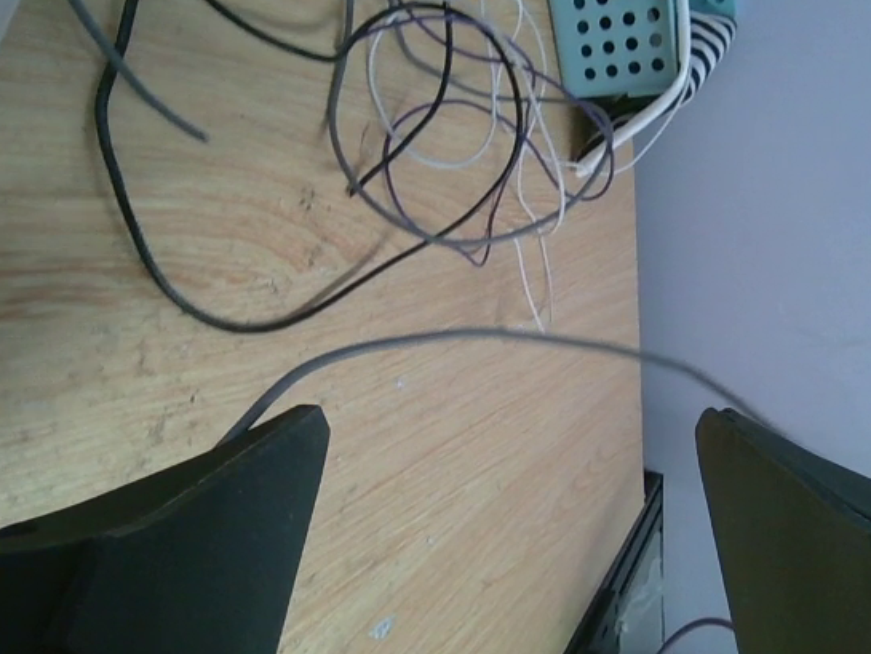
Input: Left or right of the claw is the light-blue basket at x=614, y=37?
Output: right
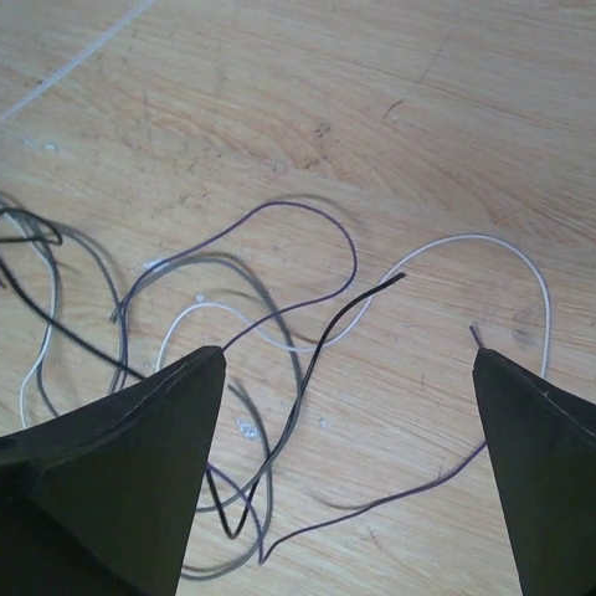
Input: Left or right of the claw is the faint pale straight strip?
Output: left
